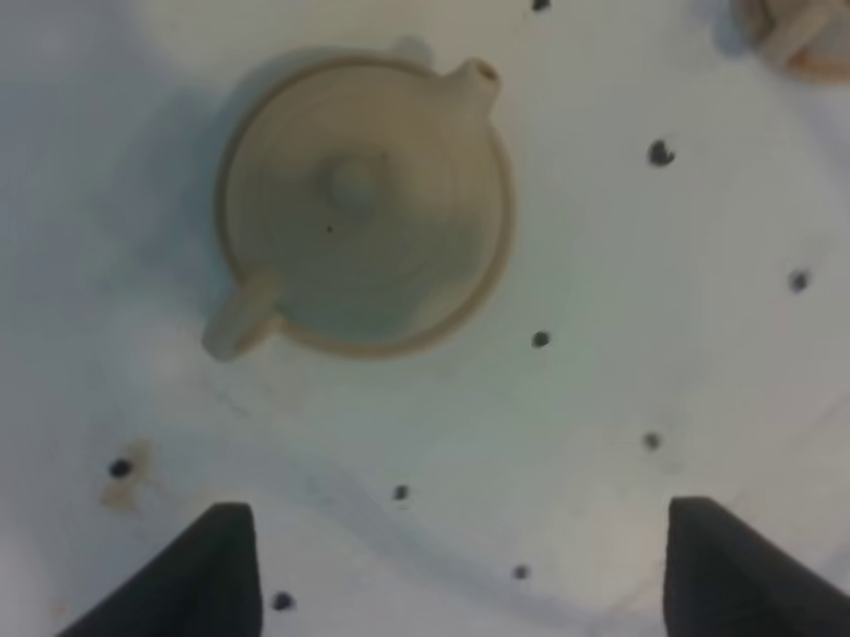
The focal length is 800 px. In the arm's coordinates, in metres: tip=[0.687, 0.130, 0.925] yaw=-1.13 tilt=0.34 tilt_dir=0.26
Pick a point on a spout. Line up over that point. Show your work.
Spout: pixel (481, 77)
Where the gripper would land: (409, 367)
Error right in the picture ≈ 0.026 m
Error up in the picture ≈ 0.106 m
Picture right, in the arm's axes = (cos(yaw), sin(yaw)) = (cos(-1.13), sin(-1.13)) = (0.427, -0.904)
Picture up, in the arm's axes = (-sin(yaw), cos(yaw)) = (0.904, 0.427)
Move = error right × picture right + error up × picture up = 0.026 × (0.427, -0.904) + 0.106 × (0.904, 0.427) = (0.107, 0.022) m
Goal = tip + move = (0.687, 0.130) + (0.107, 0.022) = (0.794, 0.152) m
Distance to move = √(0.107² + 0.022²) = 0.109 m
Already lined up (within 0.02 m)? 0.109 ≥ 0.02, so no
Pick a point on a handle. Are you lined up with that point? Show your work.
Handle: pixel (242, 323)
Where the gripper would land: (409, 367)
Error right in the picture ≈ -0.059 m
Error up in the picture ≈ 0.020 m
Picture right, in the arm's axes = (cos(yaw), sin(yaw)) = (cos(-1.13), sin(-1.13)) = (0.427, -0.904)
Picture up, in the arm's axes = (-sin(yaw), cos(yaw)) = (0.904, 0.427)
Move = error right × picture right + error up × picture up = -0.059 × (0.427, -0.904) + 0.020 × (0.904, 0.427) = (-0.007, 0.062) m
Goal = tip + move = (0.687, 0.130) + (-0.007, 0.062) = (0.680, 0.192) m
Distance to move = √((-0.007)² + 0.062²) = 0.062 m
Lined up (within 0.02 m)? 0.062 ≥ 0.02, so no
